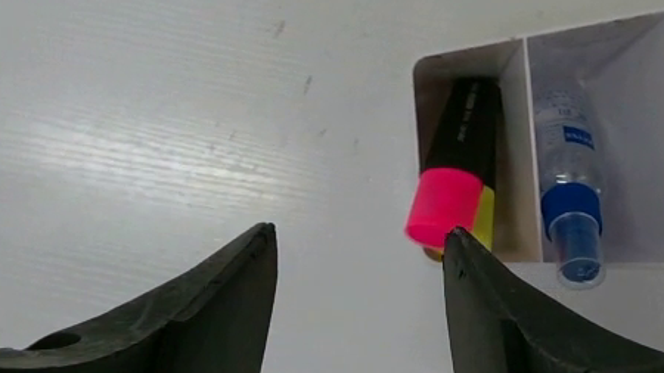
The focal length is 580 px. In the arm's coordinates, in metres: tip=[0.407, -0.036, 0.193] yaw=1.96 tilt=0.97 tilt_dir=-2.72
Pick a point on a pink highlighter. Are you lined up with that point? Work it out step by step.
Pink highlighter: pixel (461, 154)
Going straight down, the gripper lands at: (387, 229)
Error right in the picture ≈ 0.035 m
Error up in the picture ≈ 0.033 m
Picture right, in the arm's axes = (cos(yaw), sin(yaw)) = (cos(1.96), sin(1.96)) = (-0.379, 0.925)
Picture up, in the arm's axes = (-sin(yaw), cos(yaw)) = (-0.925, -0.379)
Move = error right · picture right + error up · picture up = 0.035 · (-0.379, 0.925) + 0.033 · (-0.925, -0.379) = (-0.044, 0.020) m
Target = tip + move = (0.407, -0.036) + (-0.044, 0.020) = (0.363, -0.016) m
Distance to move = √((-0.044)² + 0.020²) = 0.048 m
Lined up (within 0.02 m)? 0.048 ≥ 0.02, so no
